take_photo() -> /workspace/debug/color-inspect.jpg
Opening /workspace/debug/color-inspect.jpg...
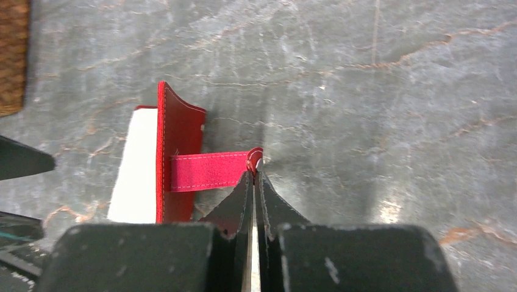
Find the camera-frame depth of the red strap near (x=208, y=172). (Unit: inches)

Approx. 6 inches.

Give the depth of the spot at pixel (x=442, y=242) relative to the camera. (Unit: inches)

Approx. 6 inches.

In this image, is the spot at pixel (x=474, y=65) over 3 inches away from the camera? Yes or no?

Yes.

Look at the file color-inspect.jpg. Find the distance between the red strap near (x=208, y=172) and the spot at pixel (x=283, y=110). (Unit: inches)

Approx. 3 inches.

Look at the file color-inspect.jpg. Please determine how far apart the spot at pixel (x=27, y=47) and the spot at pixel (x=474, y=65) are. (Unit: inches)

Approx. 18 inches.

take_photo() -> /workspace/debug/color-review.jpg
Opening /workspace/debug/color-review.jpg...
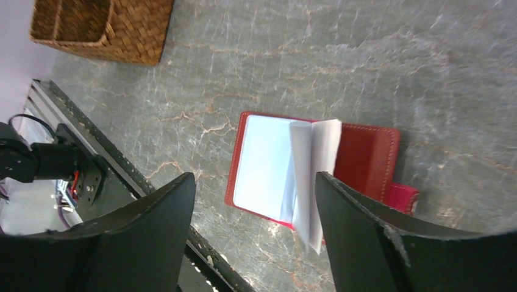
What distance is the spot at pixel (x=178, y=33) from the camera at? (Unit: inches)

Approx. 14 inches.

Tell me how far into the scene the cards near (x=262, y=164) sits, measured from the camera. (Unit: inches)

Approx. 10 inches.

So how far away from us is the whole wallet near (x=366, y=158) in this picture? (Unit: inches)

Approx. 8 inches.

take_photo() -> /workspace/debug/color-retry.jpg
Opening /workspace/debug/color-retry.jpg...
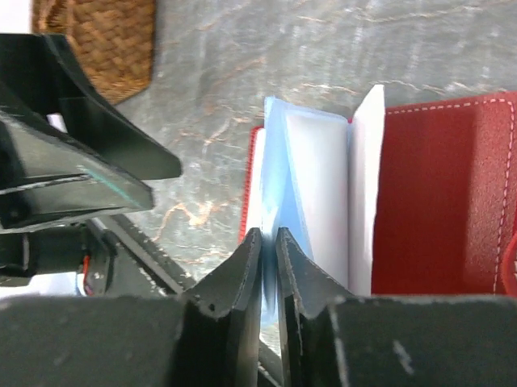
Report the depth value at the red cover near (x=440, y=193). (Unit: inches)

Approx. 5 inches.

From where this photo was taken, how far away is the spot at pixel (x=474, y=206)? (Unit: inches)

Approx. 5 inches.

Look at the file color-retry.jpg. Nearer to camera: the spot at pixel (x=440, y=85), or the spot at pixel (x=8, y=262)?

The spot at pixel (x=440, y=85).

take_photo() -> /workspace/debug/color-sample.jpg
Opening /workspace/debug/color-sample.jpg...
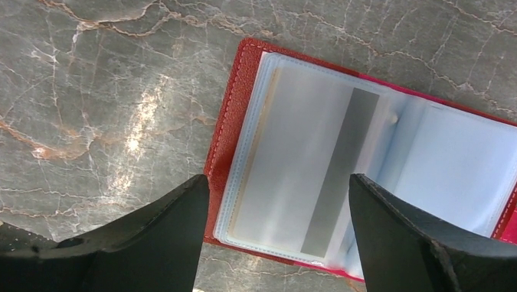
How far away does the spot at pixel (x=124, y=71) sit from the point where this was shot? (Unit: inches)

Approx. 6 inches.

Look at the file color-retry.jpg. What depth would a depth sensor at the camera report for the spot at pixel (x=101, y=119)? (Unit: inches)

Approx. 9 inches.

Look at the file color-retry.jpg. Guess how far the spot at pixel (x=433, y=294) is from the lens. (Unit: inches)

Approx. 5 inches.

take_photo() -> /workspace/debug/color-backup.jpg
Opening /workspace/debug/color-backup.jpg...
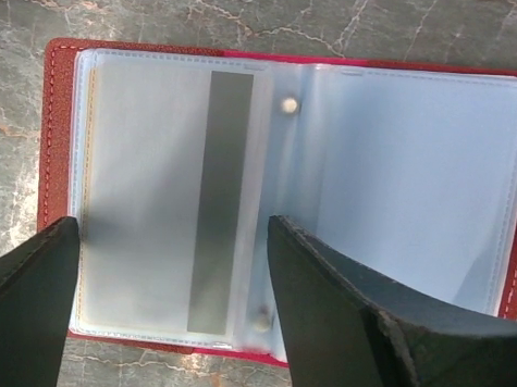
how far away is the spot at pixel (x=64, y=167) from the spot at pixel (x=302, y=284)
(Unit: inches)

Approx. 3 inches.

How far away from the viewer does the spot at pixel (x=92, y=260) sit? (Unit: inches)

Approx. 6 inches.

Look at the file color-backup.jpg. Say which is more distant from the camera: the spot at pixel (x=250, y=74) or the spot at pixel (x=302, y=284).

The spot at pixel (x=250, y=74).

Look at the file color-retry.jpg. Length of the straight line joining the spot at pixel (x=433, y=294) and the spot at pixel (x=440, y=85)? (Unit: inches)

Approx. 3 inches.

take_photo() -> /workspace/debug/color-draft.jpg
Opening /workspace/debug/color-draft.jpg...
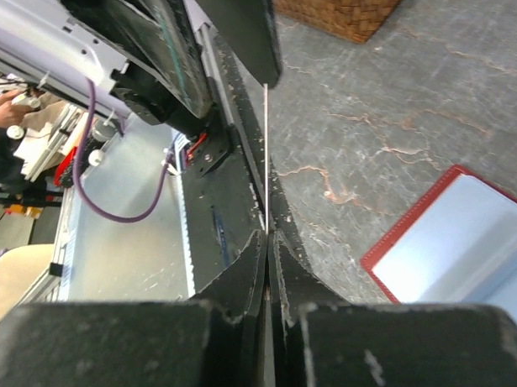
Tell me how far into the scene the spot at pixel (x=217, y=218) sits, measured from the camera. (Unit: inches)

Approx. 17 inches.

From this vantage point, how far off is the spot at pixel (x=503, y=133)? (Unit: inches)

Approx. 10 inches.

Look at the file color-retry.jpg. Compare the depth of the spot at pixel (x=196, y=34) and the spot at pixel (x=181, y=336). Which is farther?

The spot at pixel (x=196, y=34).

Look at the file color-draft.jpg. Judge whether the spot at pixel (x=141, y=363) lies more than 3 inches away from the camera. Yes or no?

No.

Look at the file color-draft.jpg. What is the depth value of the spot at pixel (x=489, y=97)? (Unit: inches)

Approx. 10 inches.

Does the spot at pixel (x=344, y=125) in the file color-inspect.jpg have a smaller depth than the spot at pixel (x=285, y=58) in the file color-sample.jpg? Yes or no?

No.

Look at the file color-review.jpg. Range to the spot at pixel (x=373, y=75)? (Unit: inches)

Approx. 9 inches.

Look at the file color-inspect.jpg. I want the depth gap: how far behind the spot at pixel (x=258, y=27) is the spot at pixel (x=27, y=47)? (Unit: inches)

Approx. 4 inches.

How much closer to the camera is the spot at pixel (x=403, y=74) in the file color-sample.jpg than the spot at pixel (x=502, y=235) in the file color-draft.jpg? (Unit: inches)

2 inches.

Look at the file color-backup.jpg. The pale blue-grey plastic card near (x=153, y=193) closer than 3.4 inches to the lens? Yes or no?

No.

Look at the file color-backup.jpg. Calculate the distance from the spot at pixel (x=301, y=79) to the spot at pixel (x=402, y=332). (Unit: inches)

Approx. 4 inches.

